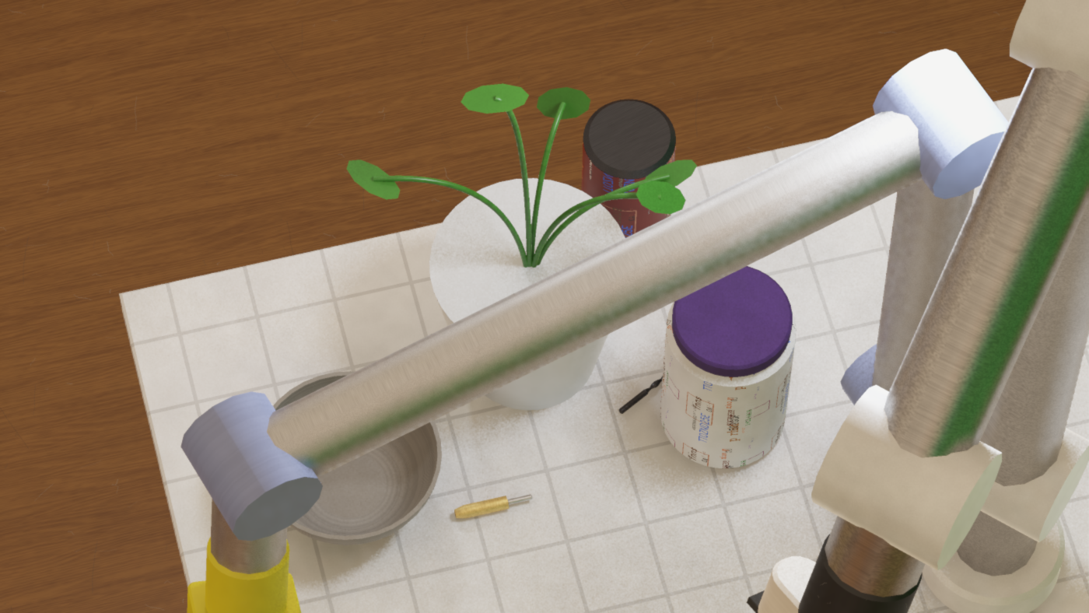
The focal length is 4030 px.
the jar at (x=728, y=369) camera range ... 2.74m.
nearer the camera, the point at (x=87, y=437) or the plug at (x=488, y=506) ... The plug at (x=488, y=506).
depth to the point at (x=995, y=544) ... 2.75m.
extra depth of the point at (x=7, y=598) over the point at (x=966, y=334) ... 1.53m.
